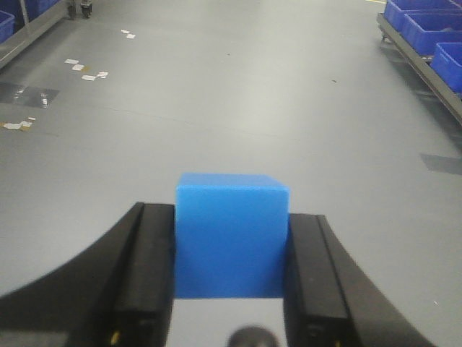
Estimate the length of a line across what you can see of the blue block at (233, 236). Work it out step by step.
Real span ~ 3.8 cm
Endpoints: (176, 236), (286, 236)
Span in the image = 286 - 176 = 110 px
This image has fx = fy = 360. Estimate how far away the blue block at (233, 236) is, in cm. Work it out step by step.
Depth = focal length * real span / span in the image = 360 * 3.8 / 110 = 12.4 cm
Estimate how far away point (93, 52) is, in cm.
222.5
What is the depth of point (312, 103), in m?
2.105
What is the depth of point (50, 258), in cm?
114.1
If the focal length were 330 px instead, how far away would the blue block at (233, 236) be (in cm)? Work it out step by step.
Depth = focal length * real span / span in the image = 330 * 3.8 / 110 = 11.4 cm
